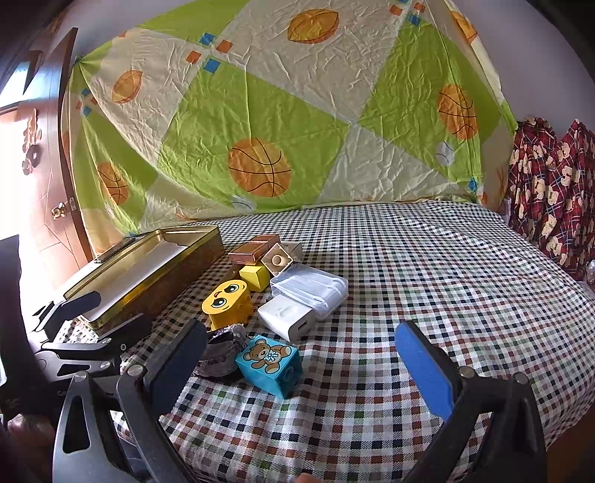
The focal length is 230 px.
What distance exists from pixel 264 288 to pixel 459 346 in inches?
9.12

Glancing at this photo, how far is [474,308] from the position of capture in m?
0.192

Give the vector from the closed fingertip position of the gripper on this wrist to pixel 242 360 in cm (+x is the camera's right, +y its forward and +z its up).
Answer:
(-4.3, 2.3, -4.1)

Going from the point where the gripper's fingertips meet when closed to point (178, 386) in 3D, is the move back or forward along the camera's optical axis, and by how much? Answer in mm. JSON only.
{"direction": "back", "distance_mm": 58}

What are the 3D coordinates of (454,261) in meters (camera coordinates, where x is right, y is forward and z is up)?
(0.225, 0.279, -0.009)

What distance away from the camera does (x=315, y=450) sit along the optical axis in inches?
4.17

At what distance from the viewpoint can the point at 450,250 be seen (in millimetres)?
308

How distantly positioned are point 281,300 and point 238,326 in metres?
0.054

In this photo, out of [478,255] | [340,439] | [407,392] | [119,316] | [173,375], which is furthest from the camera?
[478,255]

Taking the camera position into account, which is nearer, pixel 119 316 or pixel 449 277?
pixel 119 316

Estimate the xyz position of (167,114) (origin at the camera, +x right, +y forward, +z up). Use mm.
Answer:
(-355, 446, 378)

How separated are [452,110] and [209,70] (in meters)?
0.627

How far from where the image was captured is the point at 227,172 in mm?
527

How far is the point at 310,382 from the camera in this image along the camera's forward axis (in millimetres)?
159

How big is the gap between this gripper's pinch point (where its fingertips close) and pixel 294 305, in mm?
91

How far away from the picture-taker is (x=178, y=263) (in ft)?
0.969

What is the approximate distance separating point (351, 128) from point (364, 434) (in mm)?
550

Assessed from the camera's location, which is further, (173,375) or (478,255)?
(478,255)

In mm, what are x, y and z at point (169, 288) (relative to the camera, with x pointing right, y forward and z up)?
(-181, 279, -46)

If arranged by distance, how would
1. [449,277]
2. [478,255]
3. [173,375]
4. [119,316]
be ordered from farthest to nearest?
[478,255], [449,277], [119,316], [173,375]

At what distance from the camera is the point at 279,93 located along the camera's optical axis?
1.423 ft

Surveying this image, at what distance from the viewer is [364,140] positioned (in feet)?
1.559

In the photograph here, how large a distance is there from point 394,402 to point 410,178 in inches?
20.54

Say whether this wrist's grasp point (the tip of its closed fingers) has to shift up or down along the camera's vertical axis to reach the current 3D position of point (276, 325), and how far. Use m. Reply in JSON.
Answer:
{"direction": "down", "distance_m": 0.028}

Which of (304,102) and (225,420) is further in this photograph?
(304,102)

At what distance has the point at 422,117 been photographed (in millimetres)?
430

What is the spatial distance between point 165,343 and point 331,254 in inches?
10.39
